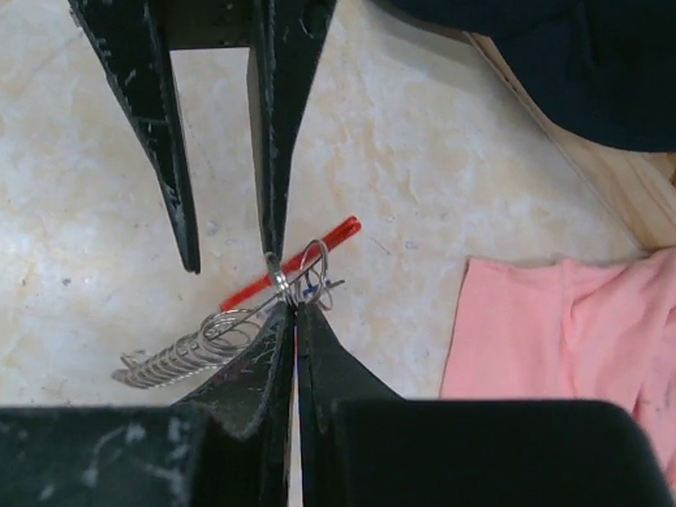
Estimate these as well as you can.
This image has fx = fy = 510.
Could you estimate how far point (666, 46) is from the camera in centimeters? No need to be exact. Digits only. 32
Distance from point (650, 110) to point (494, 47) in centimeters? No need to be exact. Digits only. 13
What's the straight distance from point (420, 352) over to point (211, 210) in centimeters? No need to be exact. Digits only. 18
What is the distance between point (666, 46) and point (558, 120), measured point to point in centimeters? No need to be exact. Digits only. 8
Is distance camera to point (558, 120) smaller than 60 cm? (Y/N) Y
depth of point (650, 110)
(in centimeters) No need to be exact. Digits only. 33
